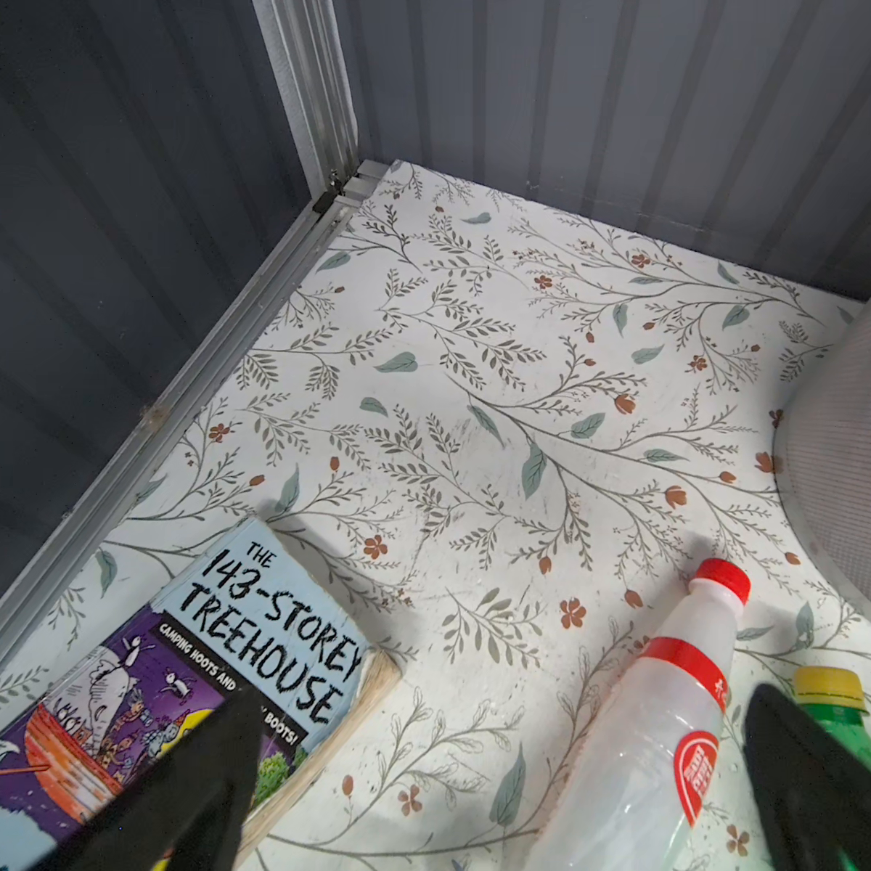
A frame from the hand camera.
Looking at this image, would you say the green bottle near (827, 687) sits more than 34 cm from the gripper's fingertips in a direct line?
A. No
B. Yes

A.

Gripper stays still; the book moves. Left or right in the image to align?
A. left
B. right

B.

Left or right: which way does the book travel to reach the white red-labelled bottle near (628, 806) in this shot?
A. left
B. right

B.

Please state whether the book is down or up from the white red-labelled bottle near (628, 806) in the image frame.
A. up
B. down

A.

